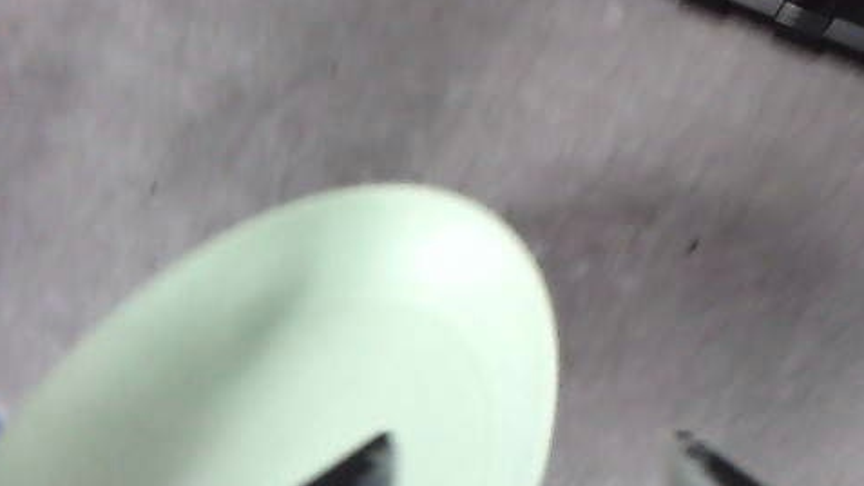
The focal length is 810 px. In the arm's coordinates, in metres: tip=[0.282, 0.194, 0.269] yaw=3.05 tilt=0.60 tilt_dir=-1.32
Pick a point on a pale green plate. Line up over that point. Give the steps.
Pale green plate: at (359, 314)
Where the gripper would land: (664, 455)
Offset right in the picture: about -0.096 m
Offset up in the picture: about 0.047 m
Picture right, in the arm's axes = (cos(yaw), sin(yaw)) = (cos(3.05), sin(3.05)) = (-0.996, 0.091)
Picture up, in the arm's axes = (-sin(yaw), cos(yaw)) = (-0.091, -0.996)
Move = offset right * picture right + offset up * picture up = -0.096 * (-0.996, 0.091) + 0.047 * (-0.091, -0.996) = (0.091, -0.056) m
New position = tip + move = (0.282, 0.194) + (0.091, -0.056) = (0.373, 0.138) m
Length of the move = sqrt(0.091^2 + (-0.056)^2) = 0.107 m
Lined up before the move (within 0.02 m)? 0.107 >= 0.02, so no
